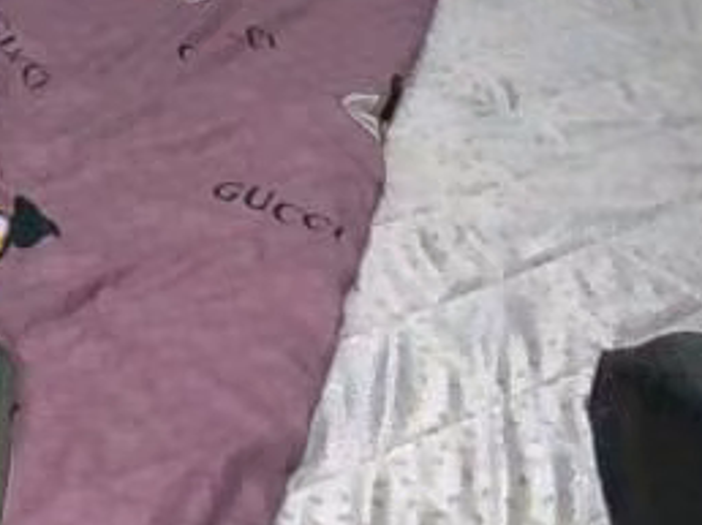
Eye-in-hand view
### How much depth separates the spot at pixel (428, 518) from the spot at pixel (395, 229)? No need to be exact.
about 223 mm

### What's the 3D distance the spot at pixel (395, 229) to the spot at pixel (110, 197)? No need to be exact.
about 209 mm

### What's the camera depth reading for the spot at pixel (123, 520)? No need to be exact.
about 537 mm

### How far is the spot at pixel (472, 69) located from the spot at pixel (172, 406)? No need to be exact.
about 551 mm

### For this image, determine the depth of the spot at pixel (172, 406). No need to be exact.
about 609 mm

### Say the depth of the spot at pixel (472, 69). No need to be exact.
about 1049 mm

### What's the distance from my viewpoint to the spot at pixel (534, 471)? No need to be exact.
about 636 mm

